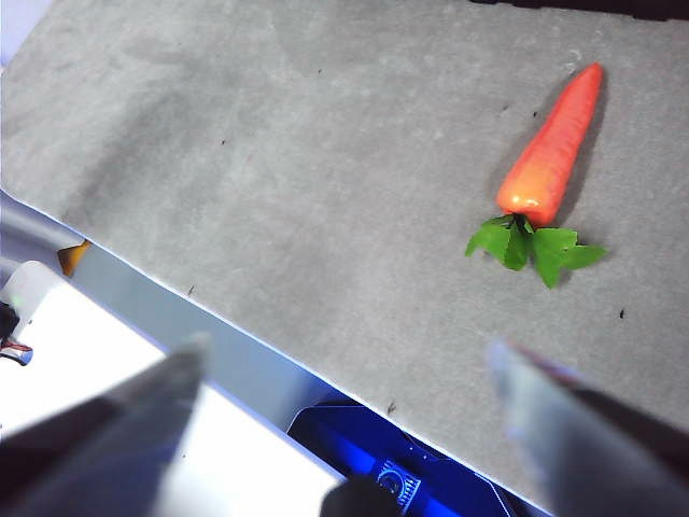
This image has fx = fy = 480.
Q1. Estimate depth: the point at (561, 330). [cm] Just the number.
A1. 32.0

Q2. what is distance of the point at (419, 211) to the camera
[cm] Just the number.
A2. 38.7

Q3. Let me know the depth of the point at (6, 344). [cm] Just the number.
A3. 50.8

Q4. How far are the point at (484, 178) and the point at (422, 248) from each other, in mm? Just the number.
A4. 72

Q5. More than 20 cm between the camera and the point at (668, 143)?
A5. Yes

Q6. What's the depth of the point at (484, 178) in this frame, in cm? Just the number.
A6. 37.5

